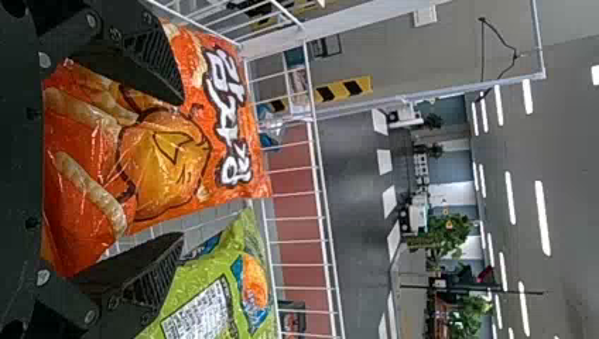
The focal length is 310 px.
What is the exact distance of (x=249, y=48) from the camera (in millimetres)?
348

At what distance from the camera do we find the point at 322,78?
2.09m

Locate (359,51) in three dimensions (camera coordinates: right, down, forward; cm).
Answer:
(38.4, -74.9, 195.7)

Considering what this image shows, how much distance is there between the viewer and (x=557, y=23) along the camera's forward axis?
1.53 m

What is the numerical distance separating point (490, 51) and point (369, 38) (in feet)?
2.25

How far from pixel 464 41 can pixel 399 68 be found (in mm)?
371

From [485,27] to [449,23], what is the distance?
0.18 meters

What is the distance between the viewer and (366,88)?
194.1 cm

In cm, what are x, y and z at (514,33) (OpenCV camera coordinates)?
(114.2, -71.7, 160.6)

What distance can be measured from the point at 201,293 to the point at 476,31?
78.57 inches

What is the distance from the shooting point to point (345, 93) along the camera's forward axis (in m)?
2.05

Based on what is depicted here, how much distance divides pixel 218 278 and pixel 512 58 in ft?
6.40

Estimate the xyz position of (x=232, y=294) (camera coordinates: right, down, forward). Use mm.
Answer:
(-53, 100, 242)

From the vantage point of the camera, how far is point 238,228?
287 mm

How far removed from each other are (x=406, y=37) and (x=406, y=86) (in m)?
0.29

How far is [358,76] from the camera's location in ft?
6.44

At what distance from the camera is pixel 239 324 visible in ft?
0.80

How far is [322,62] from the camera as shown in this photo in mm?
2070
